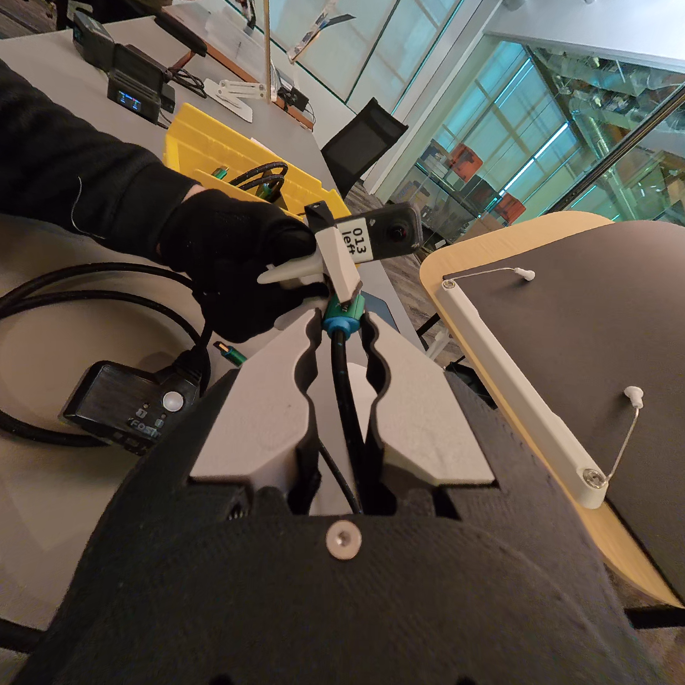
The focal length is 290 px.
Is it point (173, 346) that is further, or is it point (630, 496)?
point (173, 346)

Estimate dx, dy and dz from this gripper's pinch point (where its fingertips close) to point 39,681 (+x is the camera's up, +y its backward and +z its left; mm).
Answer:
(-60, 114, 41)

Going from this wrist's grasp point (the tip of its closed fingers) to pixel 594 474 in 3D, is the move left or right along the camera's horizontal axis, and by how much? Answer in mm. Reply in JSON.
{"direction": "right", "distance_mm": 163}

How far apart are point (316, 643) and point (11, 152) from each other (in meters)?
0.331

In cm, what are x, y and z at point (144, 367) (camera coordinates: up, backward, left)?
(-2.2, -24.6, 17.0)

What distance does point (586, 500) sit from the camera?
189 mm

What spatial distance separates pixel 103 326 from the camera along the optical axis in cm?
24.8

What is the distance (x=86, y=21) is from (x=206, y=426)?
94.0cm

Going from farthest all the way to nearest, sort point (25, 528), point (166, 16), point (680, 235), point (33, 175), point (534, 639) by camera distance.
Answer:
point (166, 16) → point (680, 235) → point (33, 175) → point (25, 528) → point (534, 639)

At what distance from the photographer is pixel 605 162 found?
1.348 m

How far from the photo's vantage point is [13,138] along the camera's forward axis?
0.199 metres

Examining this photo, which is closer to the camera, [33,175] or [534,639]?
[534,639]

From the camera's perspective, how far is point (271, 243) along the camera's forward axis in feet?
0.662

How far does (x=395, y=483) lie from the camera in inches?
2.81

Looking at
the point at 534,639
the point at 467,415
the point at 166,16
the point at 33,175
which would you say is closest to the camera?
the point at 534,639

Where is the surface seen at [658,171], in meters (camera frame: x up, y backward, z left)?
(2.072, -3.473, -3.818)

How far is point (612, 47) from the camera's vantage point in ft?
8.226

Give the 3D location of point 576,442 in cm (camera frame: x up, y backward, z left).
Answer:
(-6.8, -19.6, -15.9)

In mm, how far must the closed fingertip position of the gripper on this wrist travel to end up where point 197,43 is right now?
1731

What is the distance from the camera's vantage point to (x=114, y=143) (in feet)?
0.734

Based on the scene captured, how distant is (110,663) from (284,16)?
5454 mm

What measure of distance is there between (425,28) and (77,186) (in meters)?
5.808

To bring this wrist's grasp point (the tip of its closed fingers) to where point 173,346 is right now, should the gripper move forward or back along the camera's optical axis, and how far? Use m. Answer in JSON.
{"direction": "forward", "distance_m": 0.122}

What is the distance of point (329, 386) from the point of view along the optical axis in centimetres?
36.4

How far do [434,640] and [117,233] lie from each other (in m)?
0.300

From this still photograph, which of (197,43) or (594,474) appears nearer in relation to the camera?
(594,474)

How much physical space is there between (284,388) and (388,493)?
0.130 m
